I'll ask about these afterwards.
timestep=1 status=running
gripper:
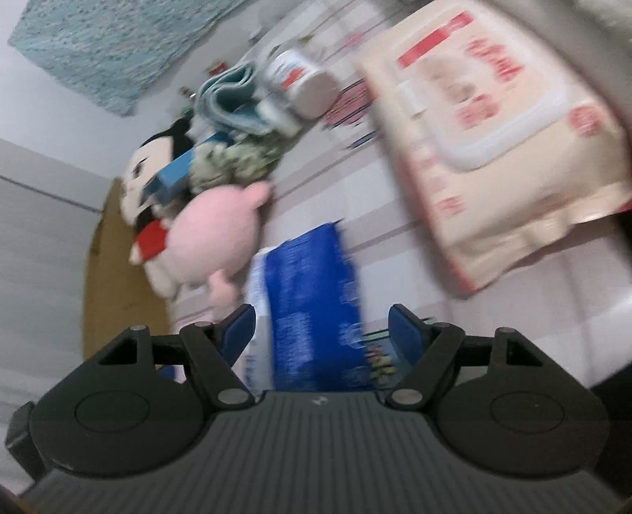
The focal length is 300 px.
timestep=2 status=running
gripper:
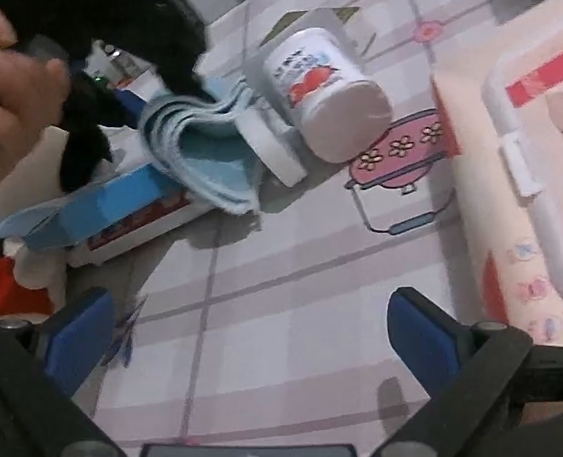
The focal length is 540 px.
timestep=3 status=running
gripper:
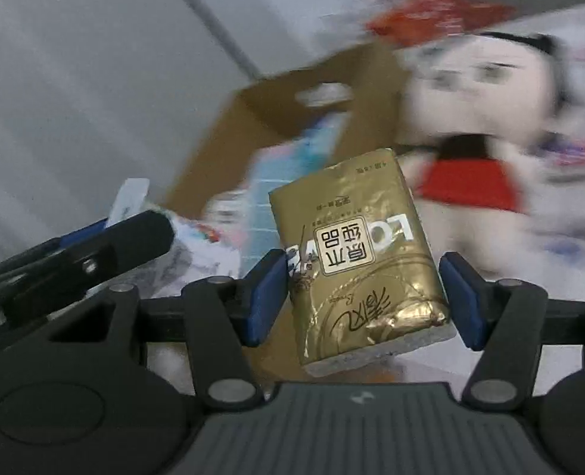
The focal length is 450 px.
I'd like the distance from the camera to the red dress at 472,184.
approx. 32.7 cm

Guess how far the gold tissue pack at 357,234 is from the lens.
approx. 14.0 cm

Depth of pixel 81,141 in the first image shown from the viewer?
approx. 116.0 cm

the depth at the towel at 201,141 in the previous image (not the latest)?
approx. 28.6 cm

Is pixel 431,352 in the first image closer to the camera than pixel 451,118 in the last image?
yes

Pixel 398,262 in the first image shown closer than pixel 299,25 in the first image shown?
yes

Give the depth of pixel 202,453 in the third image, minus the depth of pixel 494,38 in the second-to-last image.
-14.2 cm

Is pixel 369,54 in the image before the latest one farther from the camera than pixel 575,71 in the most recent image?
no

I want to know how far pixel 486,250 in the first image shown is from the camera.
approx. 11.3 cm

